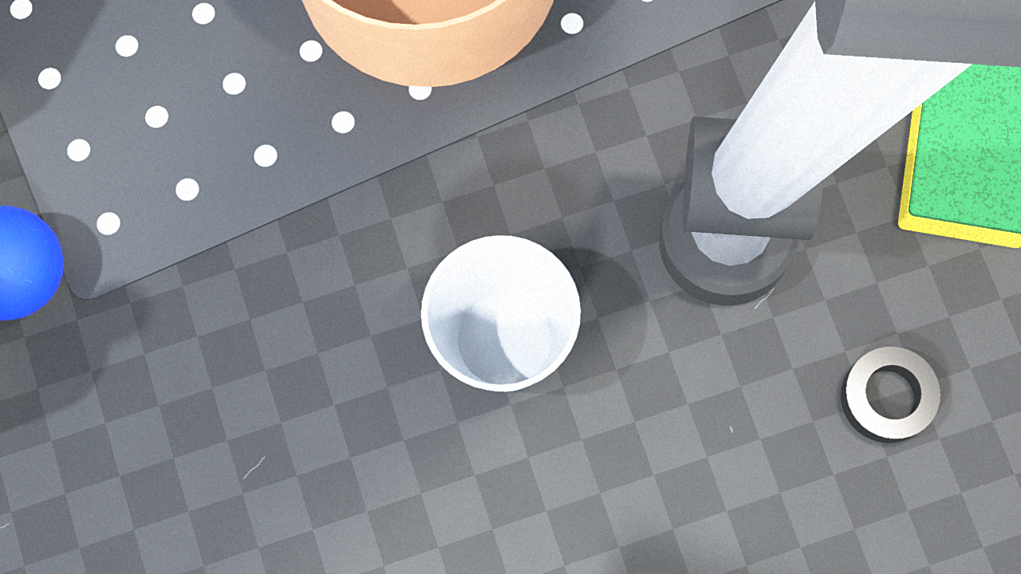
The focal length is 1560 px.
**Question:** Now find how far point x=506, y=367 is from the cup at x=500, y=313.
A: 6.0 cm
B: 3.3 cm
**Answer:** B

**Question:** Can you tell how far point x=136, y=398 is from the camera?
A: 92.4 cm
B: 201.0 cm
C: 19.5 cm
D: 42.5 cm
**Answer:** A

**Question:** I'd like the distance from the camera to the cup at x=500, y=313.
A: 42.5 cm
B: 202.5 cm
C: 92.7 cm
**Answer:** C

**Question:** How much distance lies between point x=136, y=398 and point x=928, y=147, point to point?
A: 139.1 cm
B: 48.9 cm
C: 82.4 cm
**Answer:** B

**Question:** Point x=372, y=0 vs point x=765, y=150, which is nearer the lens?
A: point x=765, y=150
B: point x=372, y=0
**Answer:** A

**Question:** From this vantage point, how far off is point x=928, y=147?
A: 199.0 cm
B: 91.4 cm
**Answer:** B

**Question:** Length of the straight line joining point x=372, y=0 and point x=765, y=150?
A: 188.3 cm
B: 397.9 cm
C: 42.2 cm
D: 89.2 cm
**Answer:** C

**Question:** Distance of point x=29, y=276 from the lens?
A: 88.5 cm
B: 175.8 cm
C: 349.5 cm
**Answer:** A

